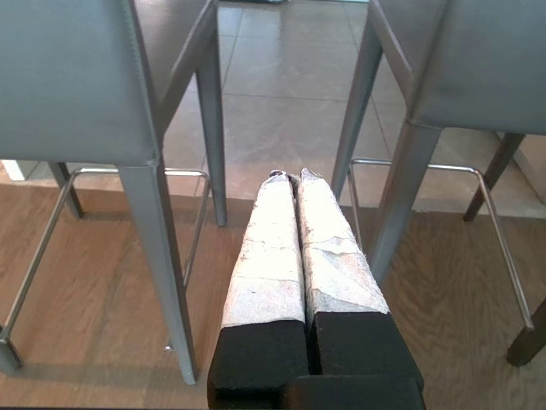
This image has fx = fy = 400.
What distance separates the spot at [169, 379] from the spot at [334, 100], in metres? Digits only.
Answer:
1.159
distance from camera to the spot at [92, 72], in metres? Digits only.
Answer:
0.308
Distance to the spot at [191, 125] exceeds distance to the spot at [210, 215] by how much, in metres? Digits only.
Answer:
0.302
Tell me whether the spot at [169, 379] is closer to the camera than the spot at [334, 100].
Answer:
Yes
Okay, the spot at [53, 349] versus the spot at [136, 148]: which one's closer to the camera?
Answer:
spot at [136, 148]
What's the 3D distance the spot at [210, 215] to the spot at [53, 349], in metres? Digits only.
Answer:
0.476
